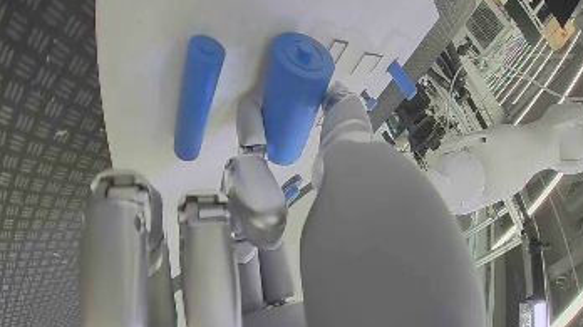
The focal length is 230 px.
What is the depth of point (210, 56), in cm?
7.2
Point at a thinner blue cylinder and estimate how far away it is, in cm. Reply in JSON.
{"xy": [200, 96], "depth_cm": 7.8}
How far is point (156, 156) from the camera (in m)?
0.108
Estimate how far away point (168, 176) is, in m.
0.128
